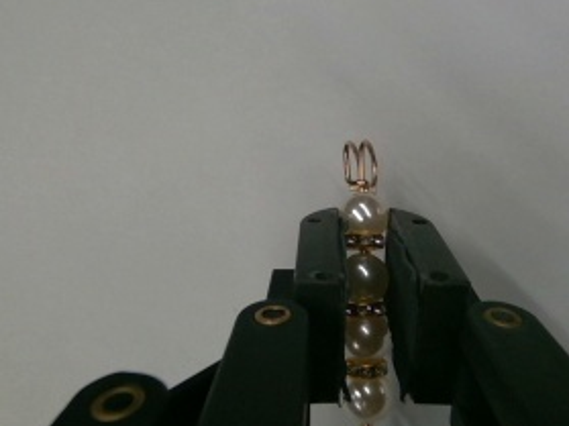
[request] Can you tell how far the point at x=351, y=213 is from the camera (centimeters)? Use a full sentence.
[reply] Seen from the camera, the point at x=351, y=213 lies at a depth of 9.2 cm.
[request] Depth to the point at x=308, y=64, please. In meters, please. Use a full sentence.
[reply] The point at x=308, y=64 sits 0.147 m from the camera.
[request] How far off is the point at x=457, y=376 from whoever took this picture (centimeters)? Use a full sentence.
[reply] The z-distance from the camera to the point at x=457, y=376 is 7.0 cm.
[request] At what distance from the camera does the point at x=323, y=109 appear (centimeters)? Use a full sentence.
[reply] From the lens, the point at x=323, y=109 is about 14.0 cm away.
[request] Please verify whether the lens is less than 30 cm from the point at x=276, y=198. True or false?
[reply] True
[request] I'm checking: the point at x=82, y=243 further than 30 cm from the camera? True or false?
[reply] False
